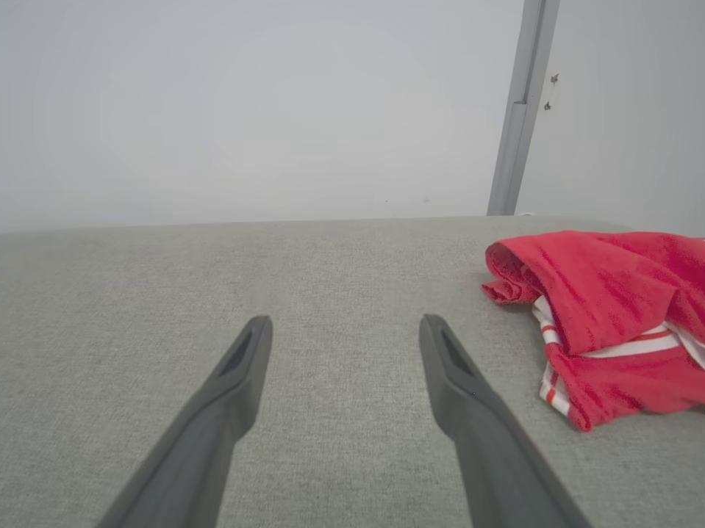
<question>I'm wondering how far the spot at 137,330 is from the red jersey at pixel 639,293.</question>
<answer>34.0cm</answer>
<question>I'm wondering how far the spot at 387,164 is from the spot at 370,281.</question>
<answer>32.7cm</answer>
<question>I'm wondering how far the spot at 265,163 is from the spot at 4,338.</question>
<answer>41.0cm</answer>
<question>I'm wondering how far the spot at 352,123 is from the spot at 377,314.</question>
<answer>37.3cm</answer>
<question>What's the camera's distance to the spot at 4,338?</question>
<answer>26.4cm</answer>
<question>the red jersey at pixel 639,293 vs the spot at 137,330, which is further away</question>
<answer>The spot at 137,330</answer>
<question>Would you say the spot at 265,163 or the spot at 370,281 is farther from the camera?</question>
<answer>The spot at 265,163</answer>
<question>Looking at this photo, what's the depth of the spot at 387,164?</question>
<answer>58.3cm</answer>
